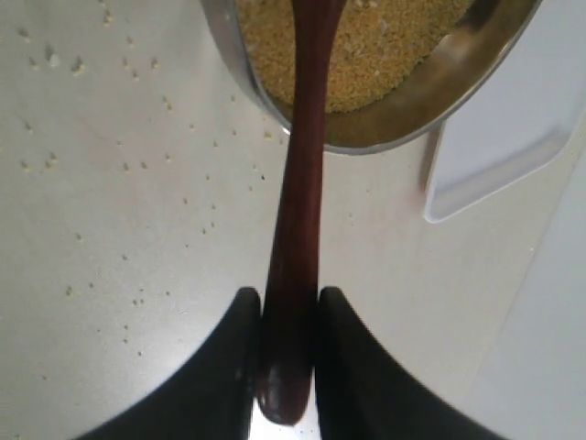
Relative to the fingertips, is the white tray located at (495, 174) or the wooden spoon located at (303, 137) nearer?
The wooden spoon
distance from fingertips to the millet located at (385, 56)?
About 0.109 meters
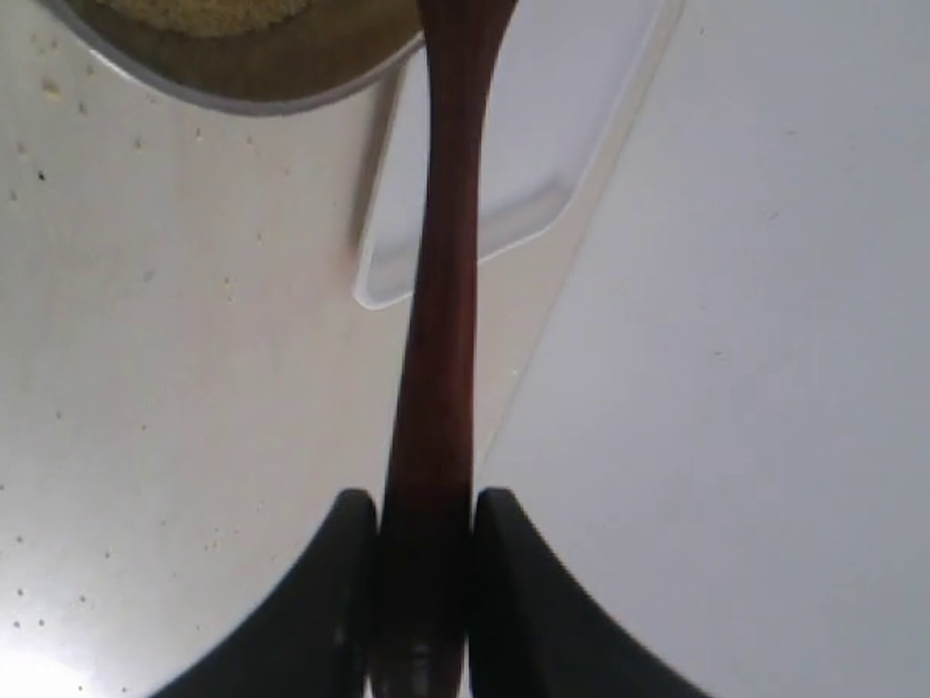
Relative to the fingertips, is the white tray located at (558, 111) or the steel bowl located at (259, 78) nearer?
The steel bowl
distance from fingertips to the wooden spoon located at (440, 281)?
About 0.041 meters
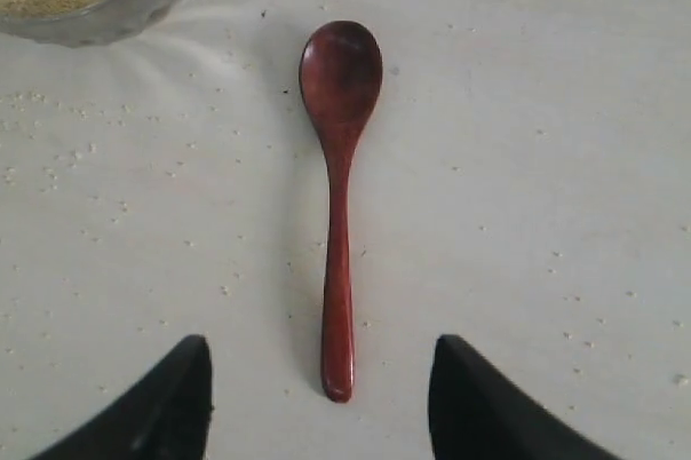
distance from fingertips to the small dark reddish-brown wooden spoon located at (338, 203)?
About 0.157 meters
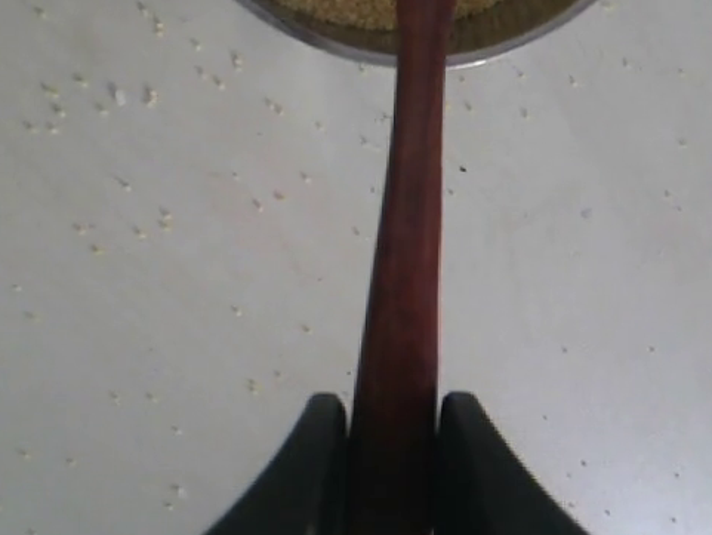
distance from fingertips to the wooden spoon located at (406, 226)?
About 0.037 meters
